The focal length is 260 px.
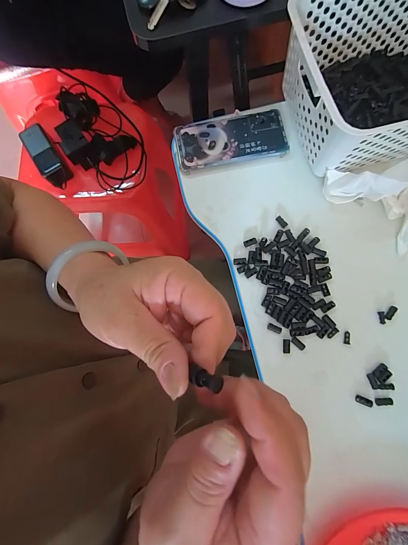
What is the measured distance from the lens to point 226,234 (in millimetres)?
378

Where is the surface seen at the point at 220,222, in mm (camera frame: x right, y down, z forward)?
(24, -74, 382)

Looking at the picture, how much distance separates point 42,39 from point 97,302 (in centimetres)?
76.1

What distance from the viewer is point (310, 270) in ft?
1.183

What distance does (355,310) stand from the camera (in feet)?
1.148

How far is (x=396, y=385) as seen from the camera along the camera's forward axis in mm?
332

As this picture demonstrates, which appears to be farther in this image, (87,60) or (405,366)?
(87,60)

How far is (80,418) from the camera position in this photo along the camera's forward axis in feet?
0.675

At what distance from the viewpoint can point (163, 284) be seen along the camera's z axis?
15.2 cm

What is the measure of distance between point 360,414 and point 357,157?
1.088 ft

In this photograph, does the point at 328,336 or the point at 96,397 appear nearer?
the point at 96,397

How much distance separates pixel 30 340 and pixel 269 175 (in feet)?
1.199

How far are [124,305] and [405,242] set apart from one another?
389mm

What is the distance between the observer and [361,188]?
35.0 cm

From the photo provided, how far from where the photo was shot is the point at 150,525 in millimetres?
115

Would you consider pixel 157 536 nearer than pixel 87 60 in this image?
Yes

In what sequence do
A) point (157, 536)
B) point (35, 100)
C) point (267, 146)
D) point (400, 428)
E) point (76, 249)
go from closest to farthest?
point (157, 536)
point (76, 249)
point (400, 428)
point (267, 146)
point (35, 100)

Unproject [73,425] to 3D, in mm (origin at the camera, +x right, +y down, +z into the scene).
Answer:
(-101, 118, 200)

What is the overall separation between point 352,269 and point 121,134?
1.901 ft

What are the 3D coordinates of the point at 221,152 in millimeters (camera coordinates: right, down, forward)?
(26, -180, 390)

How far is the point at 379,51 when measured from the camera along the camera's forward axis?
417 mm

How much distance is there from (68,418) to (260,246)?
0.292 m

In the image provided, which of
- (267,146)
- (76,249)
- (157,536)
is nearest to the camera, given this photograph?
(157,536)
